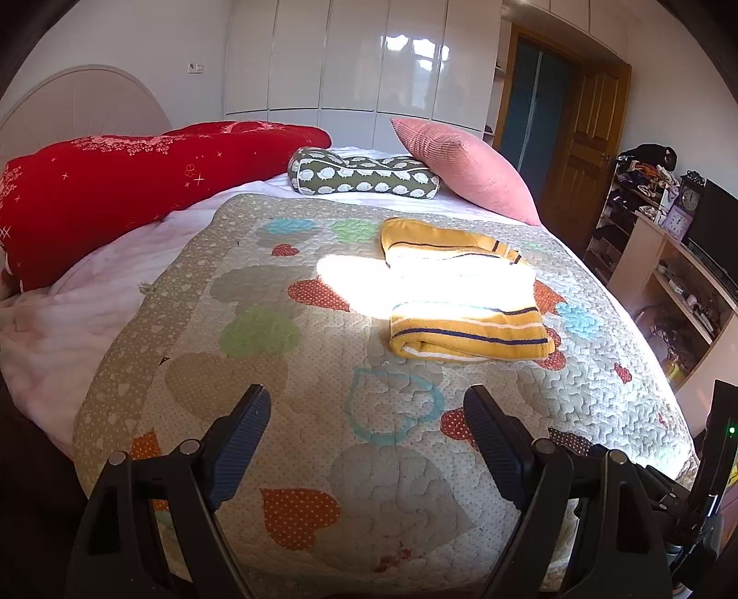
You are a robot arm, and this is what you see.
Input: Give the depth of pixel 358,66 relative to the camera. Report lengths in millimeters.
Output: 1506
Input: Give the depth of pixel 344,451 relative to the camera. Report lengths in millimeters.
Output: 208
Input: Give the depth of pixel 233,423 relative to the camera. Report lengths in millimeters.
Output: 79
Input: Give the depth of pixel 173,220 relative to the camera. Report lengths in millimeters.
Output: 537
